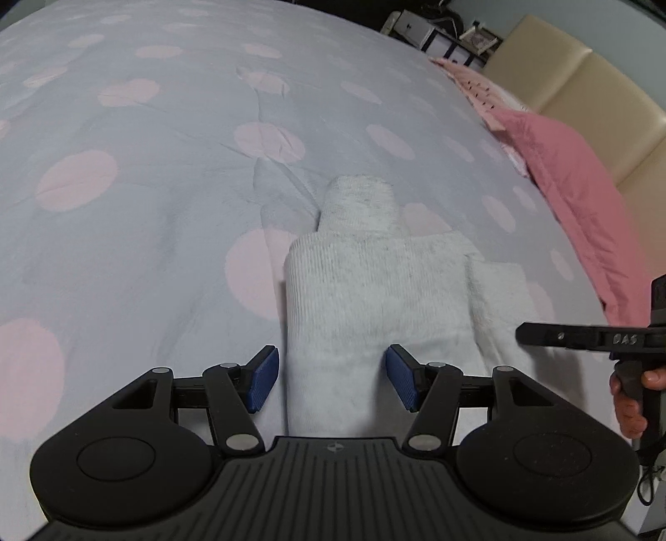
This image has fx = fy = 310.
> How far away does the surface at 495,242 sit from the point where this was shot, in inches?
It's about 13.7 inches away.
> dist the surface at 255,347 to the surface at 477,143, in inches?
That's roughly 23.4 inches.
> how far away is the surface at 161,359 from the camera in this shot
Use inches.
It's 5.5 inches away.
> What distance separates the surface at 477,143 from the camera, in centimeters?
Roughly 54.4 centimeters from the viewpoint.
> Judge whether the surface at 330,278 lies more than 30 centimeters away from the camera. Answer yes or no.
no
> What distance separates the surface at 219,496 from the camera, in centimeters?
Its depth is about 4.4 centimeters.
